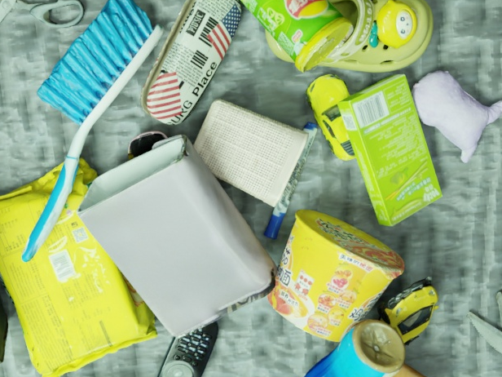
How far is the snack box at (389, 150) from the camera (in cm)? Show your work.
Opposite edges: (369, 86), (413, 214)
Actual size ≈ 15.7 cm
Size in the image = √((413 − 369)² + (214 − 86)²) = 135 px
Focal length ≈ 750 px
Depth = focal length × actual size / size in the image = 750 × 15.7 / 135 = 87.2 cm
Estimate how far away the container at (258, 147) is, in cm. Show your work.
Opposite edges: (200, 126), (294, 170)
Actual size ≈ 11.7 cm
Size in the image = √((294 − 200)² + (170 − 126)²) = 104 px
Depth = focal length × actual size / size in the image = 750 × 11.7 / 104 = 84.4 cm
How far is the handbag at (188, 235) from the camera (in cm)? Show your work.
Opposite edges: (123, 163), (227, 312)
Actual size ≈ 20.3 cm
Size in the image = √((227 − 123)² + (312 − 163)²) = 182 px
Depth = focal length × actual size / size in the image = 750 × 20.3 / 182 = 83.7 cm
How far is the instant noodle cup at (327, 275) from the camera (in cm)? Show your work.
Opposite edges: (295, 215), (404, 269)
Actual size ≈ 14.1 cm
Size in the image = √((404 − 295)² + (269 − 215)²) = 122 px
Depth = focal length × actual size / size in the image = 750 × 14.1 / 122 = 86.7 cm
